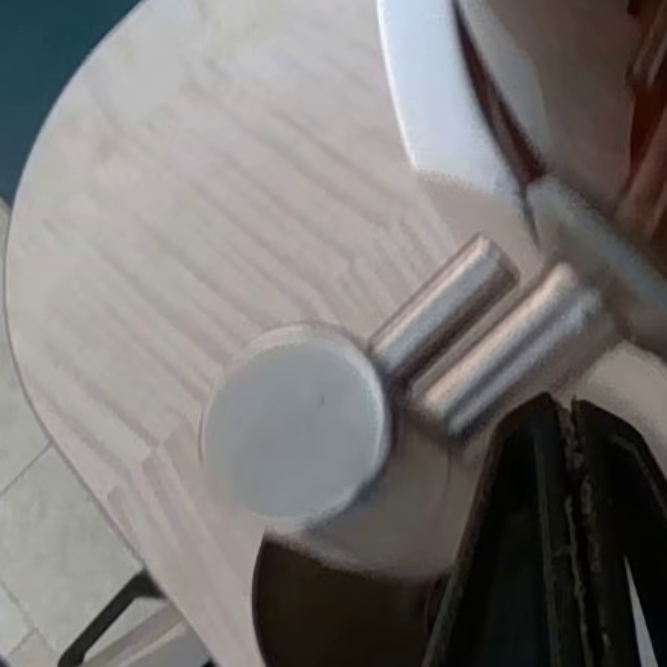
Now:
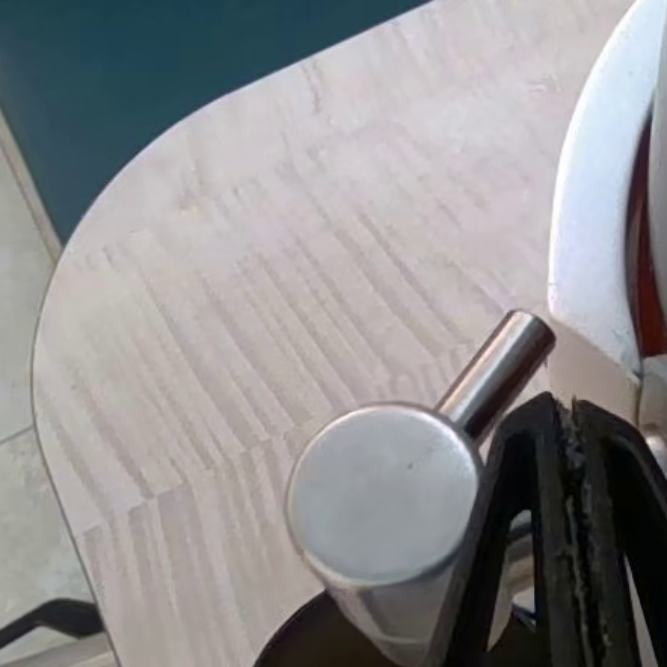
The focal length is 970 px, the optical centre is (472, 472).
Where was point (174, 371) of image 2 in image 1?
[143, 320]
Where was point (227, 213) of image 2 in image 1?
[147, 149]
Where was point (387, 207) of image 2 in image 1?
[298, 94]
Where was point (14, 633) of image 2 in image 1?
[114, 612]
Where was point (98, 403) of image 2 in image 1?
[83, 372]
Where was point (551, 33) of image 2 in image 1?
out of view
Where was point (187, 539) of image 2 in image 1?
[201, 476]
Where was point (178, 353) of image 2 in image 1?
[142, 302]
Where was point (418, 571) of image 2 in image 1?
moved
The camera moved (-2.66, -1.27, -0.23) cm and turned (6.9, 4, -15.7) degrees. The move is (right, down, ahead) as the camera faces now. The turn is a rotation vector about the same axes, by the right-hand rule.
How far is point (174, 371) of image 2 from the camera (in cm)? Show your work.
Same point in image 1: (143, 320)
Lens distortion: small
Without the rotation = (143, 320) rotated by (-6.9, -4, 15.7) degrees = (111, 341)
Shift in x = 111 - 174 = -63 px
Pixels from centre = 111 - 472 = -361 px
Depth = (focal length * move right - pixels from centre * move ahead) / shift = (970 * (-2.66) - (-361) * (-0.23)) / (-63) = (-2580.2 - 83.03) / (-63) = -2663.23 / (-63) = 42.3 cm
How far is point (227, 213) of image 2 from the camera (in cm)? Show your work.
Same point in image 1: (147, 149)
Lens distortion: small
Without the rotation = (147, 149) rotated by (-6.9, -4, 15.7) degrees = (168, 185)
Shift in x = 168 - 227 = -59 px
Pixels from centre = 168 - 472 = -304 px
Depth = (focal length * move right - pixels from centre * move ahead) / shift = (970 * (-2.66) - (-304) * (-0.23)) / (-59) = (-2580.2 - 69.92) / (-59) = -2650.12 / (-59) = 44.9 cm
